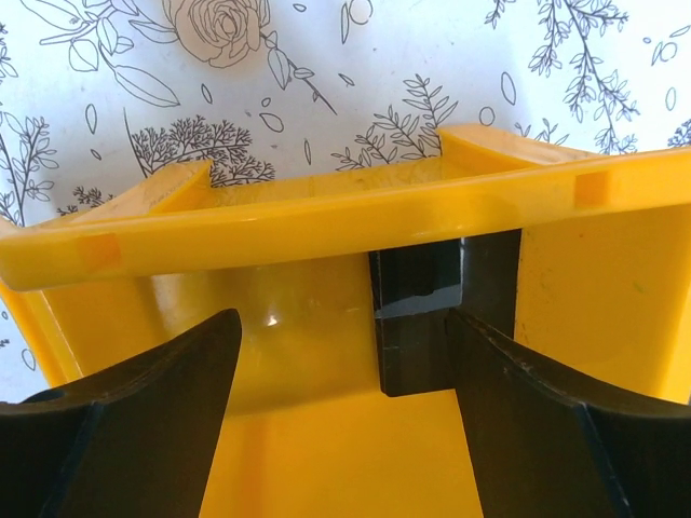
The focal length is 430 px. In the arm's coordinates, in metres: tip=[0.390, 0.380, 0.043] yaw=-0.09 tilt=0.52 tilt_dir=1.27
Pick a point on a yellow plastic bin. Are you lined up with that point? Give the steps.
Yellow plastic bin: at (178, 250)
Where the gripper would land: (336, 297)
Error right in the picture ≈ -0.035 m
Error up in the picture ≈ 0.048 m
Picture right, in the arm's axes = (cos(yaw), sin(yaw)) = (cos(-0.09), sin(-0.09)) = (0.996, -0.090)
Picture up, in the arm's axes = (-sin(yaw), cos(yaw)) = (0.090, 0.996)
Move = error right × picture right + error up × picture up = -0.035 × (0.996, -0.090) + 0.048 × (0.090, 0.996) = (-0.031, 0.051) m
Target = tip + move = (0.390, 0.380) + (-0.031, 0.051) = (0.359, 0.431) m
Distance to move = √((-0.031)² + 0.051²) = 0.060 m
Lined up (within 0.02 m)? 0.060 ≥ 0.02, so no
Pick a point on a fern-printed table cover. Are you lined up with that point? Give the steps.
Fern-printed table cover: at (121, 89)
Where the gripper would land: (336, 297)
Error right in the picture ≈ -0.067 m
Error up in the picture ≈ 0.076 m
Picture right, in the arm's axes = (cos(yaw), sin(yaw)) = (cos(-0.09), sin(-0.09)) = (0.996, -0.090)
Picture up, in the arm's axes = (-sin(yaw), cos(yaw)) = (0.090, 0.996)
Move = error right × picture right + error up × picture up = -0.067 × (0.996, -0.090) + 0.076 × (0.090, 0.996) = (-0.060, 0.082) m
Target = tip + move = (0.390, 0.380) + (-0.060, 0.082) = (0.330, 0.462) m
Distance to move = √((-0.060)² + 0.082²) = 0.102 m
Lined up (within 0.02 m)? 0.102 ≥ 0.02, so no
